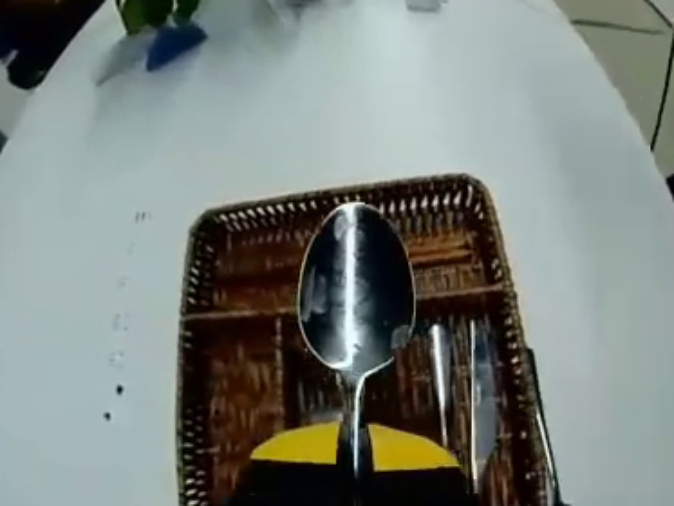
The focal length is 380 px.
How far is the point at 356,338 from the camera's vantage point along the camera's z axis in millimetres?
121

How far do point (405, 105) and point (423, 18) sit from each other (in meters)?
0.194

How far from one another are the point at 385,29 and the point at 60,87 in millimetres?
738

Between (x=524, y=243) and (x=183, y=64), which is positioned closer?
(x=524, y=243)

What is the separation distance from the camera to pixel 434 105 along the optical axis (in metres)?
0.391

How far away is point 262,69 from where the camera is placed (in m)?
0.476

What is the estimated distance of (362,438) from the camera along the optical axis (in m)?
0.098

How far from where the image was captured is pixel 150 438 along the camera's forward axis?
294 mm

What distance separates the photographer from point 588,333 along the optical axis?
0.262 meters

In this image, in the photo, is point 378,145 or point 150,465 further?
point 378,145

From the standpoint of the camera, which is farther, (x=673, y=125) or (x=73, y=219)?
(x=673, y=125)

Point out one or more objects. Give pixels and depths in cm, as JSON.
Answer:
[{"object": "brown wicker cutlery basket", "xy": [232, 244], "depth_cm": 35.1}, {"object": "large white table", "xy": [355, 78], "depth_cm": 43.2}, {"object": "steel spoon", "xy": [355, 291], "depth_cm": 12.4}]

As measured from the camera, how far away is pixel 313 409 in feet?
0.901

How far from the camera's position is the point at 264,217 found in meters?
0.328

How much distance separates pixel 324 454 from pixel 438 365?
0.680 ft

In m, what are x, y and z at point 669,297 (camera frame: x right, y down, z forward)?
(0.306, 0.045, 0.252)

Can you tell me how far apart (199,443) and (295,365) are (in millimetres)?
105

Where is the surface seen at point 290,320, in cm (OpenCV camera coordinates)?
(-3.5, 5.0, 27.7)
